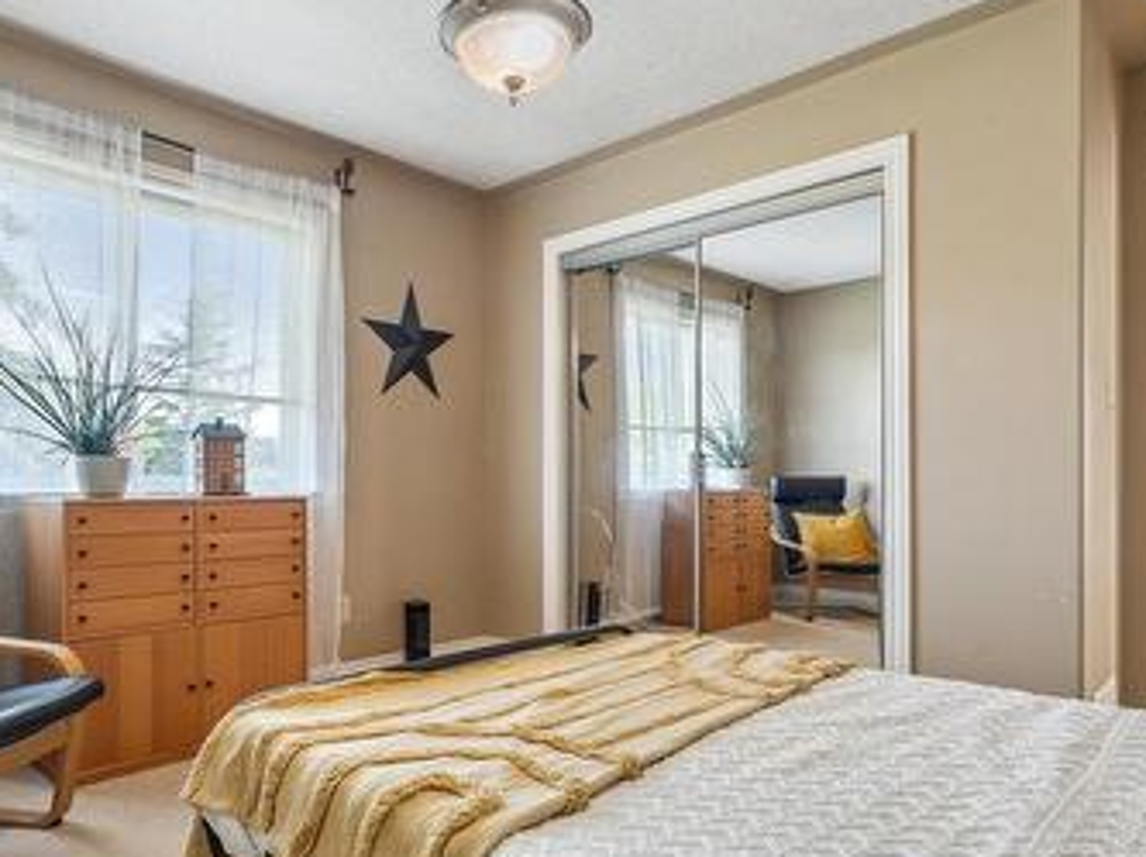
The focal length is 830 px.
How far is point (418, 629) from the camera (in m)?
4.20
